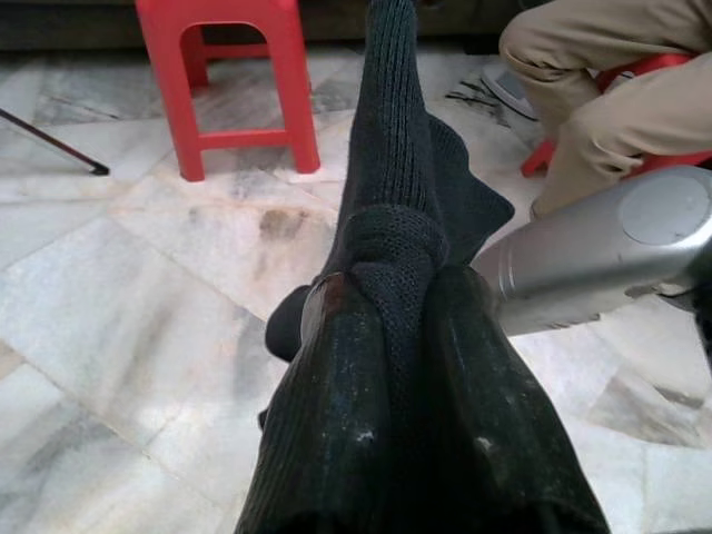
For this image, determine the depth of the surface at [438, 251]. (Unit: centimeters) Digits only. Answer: 9.0
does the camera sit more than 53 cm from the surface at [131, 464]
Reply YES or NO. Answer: YES
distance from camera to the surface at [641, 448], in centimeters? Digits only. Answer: 86.4
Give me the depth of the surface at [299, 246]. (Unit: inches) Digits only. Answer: 39.8
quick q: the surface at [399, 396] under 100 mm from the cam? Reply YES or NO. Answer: YES
